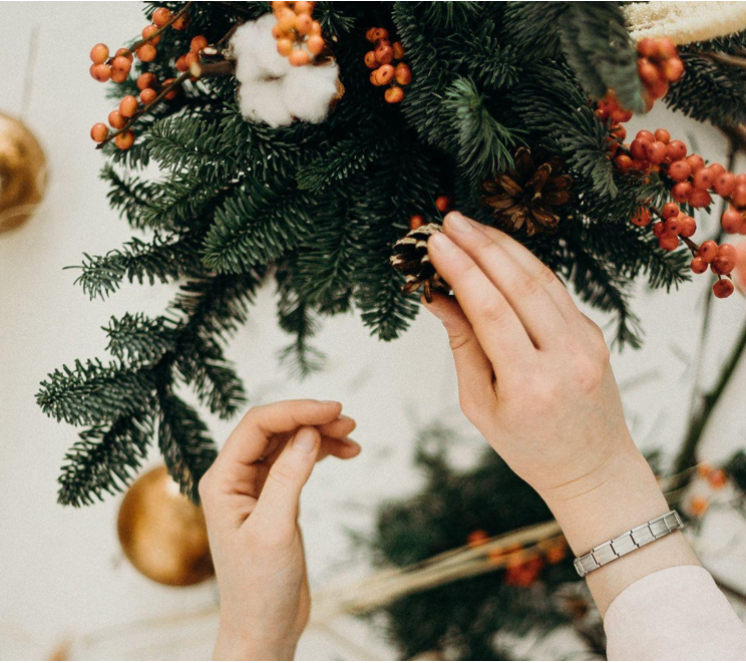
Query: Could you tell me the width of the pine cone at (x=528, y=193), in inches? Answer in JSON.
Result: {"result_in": 1.6}
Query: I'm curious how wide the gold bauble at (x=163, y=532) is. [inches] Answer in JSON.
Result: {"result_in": 3.3}
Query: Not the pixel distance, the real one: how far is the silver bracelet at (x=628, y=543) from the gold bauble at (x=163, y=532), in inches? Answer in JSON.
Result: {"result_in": 12.1}
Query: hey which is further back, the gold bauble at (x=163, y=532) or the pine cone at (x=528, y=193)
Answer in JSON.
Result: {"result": "gold bauble"}
